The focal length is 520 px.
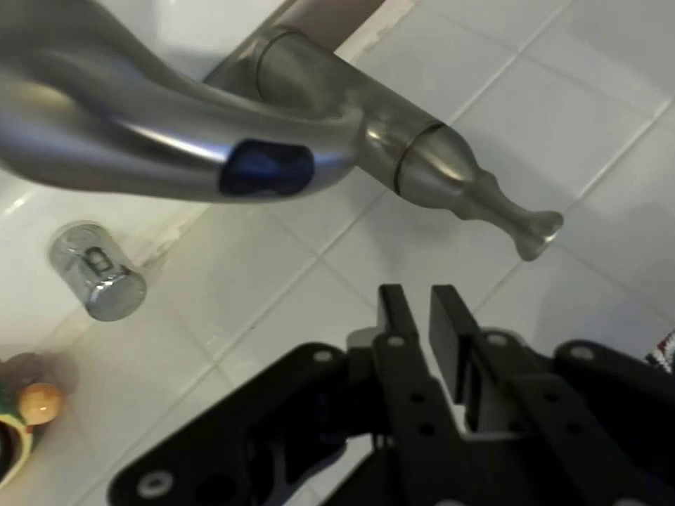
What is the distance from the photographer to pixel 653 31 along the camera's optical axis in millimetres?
378

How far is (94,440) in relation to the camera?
385mm

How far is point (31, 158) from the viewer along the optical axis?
12.9 centimetres

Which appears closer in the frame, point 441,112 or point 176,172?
point 176,172

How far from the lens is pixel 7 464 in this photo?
1.242ft

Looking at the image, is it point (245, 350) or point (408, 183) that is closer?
point (408, 183)

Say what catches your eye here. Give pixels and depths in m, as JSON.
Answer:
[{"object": "arched grey-metal spout", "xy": [114, 131], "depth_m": 0.132}]

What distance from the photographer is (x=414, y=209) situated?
38.5 centimetres

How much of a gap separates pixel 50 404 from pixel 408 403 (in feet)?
1.149

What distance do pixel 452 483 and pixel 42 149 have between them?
121mm

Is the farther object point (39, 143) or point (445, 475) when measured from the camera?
point (39, 143)

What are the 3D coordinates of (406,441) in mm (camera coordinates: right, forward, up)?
(11, 86, -31)

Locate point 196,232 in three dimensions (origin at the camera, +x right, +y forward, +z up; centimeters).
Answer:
(-11.9, 43.5, 1.8)

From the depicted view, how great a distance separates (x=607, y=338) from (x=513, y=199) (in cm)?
10.8

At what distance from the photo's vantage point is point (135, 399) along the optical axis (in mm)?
389

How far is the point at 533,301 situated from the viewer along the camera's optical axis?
13.08 inches

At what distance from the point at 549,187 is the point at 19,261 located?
36.7 cm

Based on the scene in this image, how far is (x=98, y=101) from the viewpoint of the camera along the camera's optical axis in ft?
0.423
